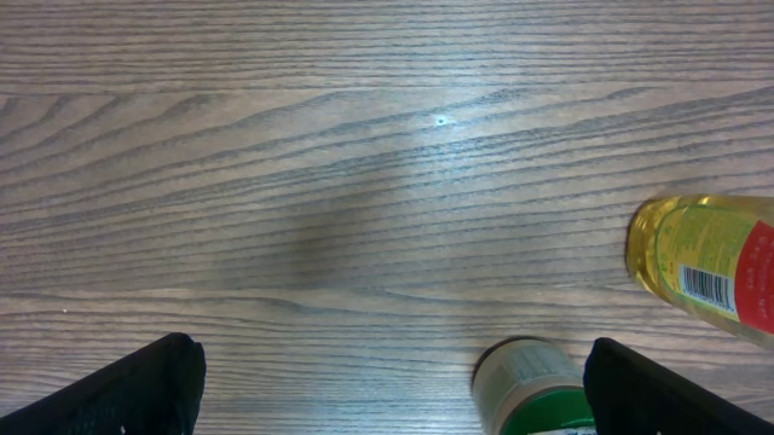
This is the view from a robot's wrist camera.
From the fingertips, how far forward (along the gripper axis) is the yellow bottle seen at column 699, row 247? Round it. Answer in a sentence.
Projected onto the approach axis, the distance from the fingertips to the yellow bottle seen at column 699, row 247 comes to 9cm.
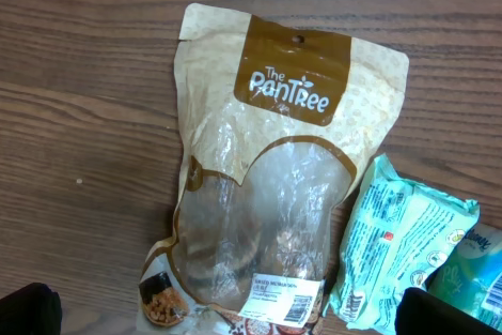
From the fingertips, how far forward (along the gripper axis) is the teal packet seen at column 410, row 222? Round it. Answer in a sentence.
Projected onto the approach axis, the distance from the fingertips to the teal packet seen at column 410, row 222 comes to 12cm.
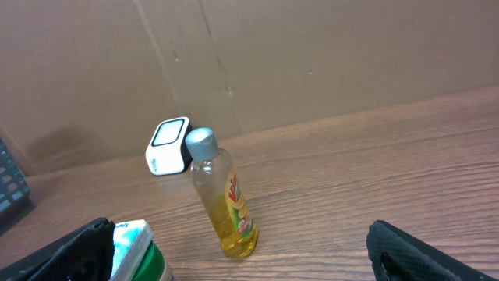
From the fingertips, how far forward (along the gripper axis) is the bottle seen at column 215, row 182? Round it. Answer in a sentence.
Projected onto the approach axis, the distance from the fingertips to the bottle seen at column 215, row 182 comes to 16cm.
